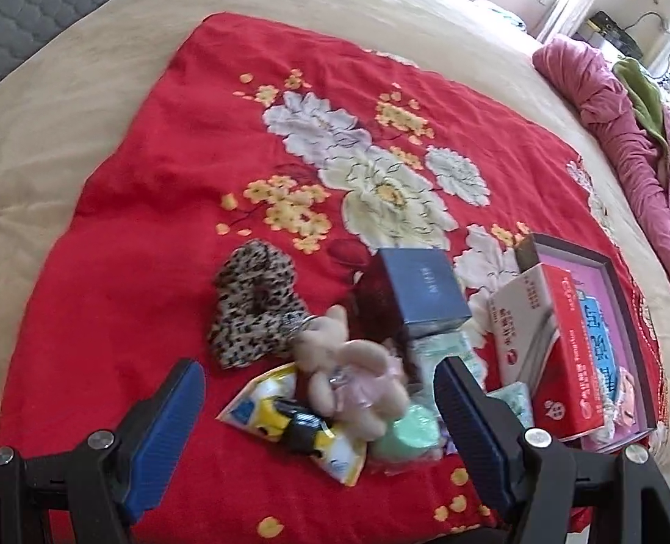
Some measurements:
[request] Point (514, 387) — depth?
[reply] Close to 309 millimetres.
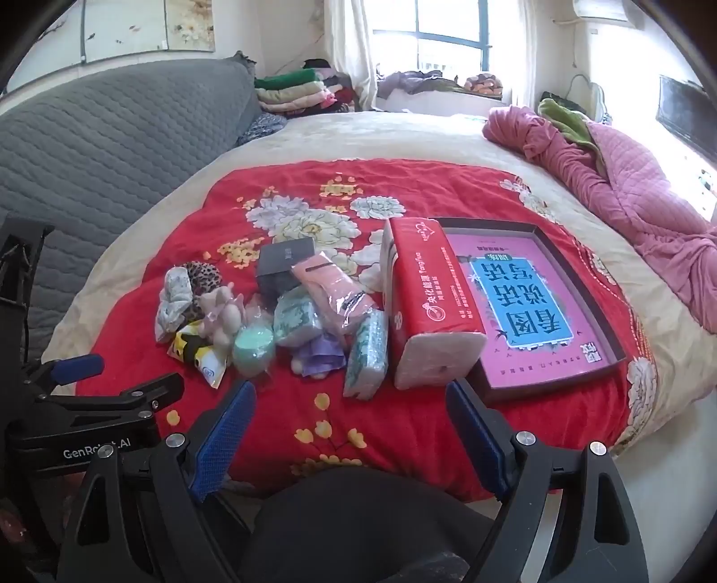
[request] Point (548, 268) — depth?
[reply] Close to 374 millimetres.
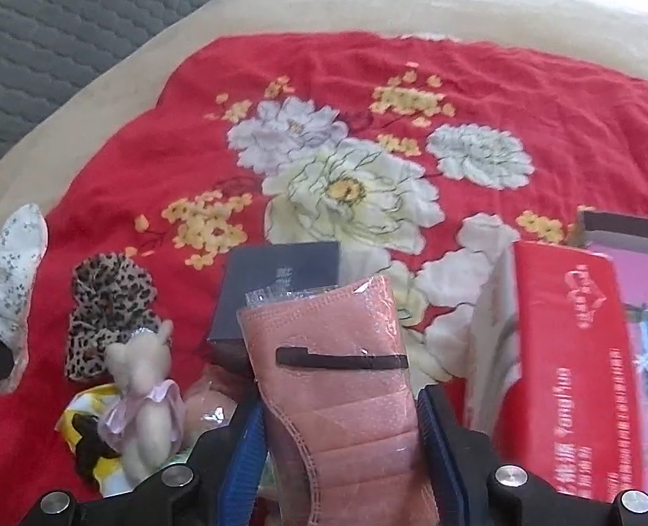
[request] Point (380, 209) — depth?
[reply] Close to 357 millimetres.
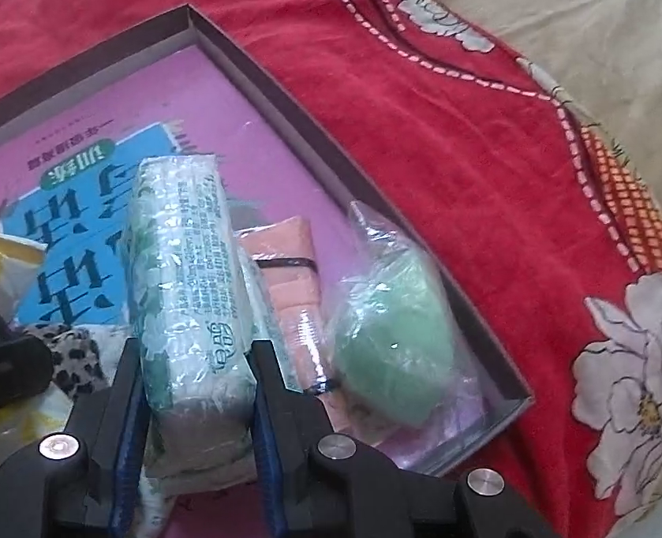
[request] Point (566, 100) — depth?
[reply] Close to 231 millimetres.
